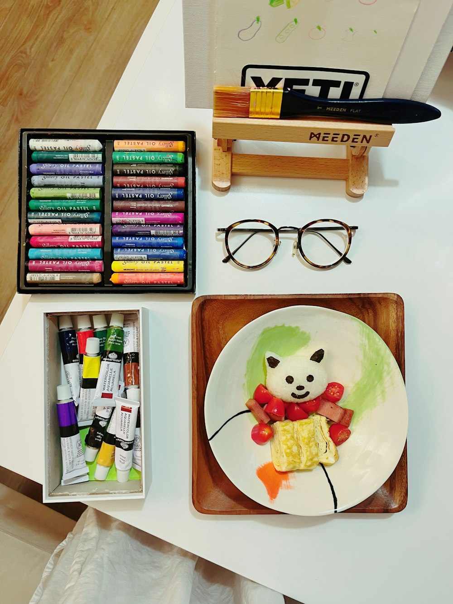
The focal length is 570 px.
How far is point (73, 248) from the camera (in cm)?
58.1
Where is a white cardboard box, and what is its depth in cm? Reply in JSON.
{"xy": [53, 425], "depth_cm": 56.5}
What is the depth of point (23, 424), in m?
0.583
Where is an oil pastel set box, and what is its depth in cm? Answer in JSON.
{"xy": [106, 212], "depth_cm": 58.2}
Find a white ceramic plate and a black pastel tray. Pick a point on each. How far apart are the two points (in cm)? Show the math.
White ceramic plate: at (360, 397), depth ≈ 57.1 cm
Black pastel tray: at (107, 210), depth ≈ 58.2 cm
Gap across the image ≈ 31.7 cm
Depth gap = 58.2 - 57.1 = 1.1 cm
Straight-line distance = √(gap across the image² + depth gap²) = √(31.7² + 1.1²) = 31.7 cm
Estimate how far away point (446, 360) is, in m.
0.601
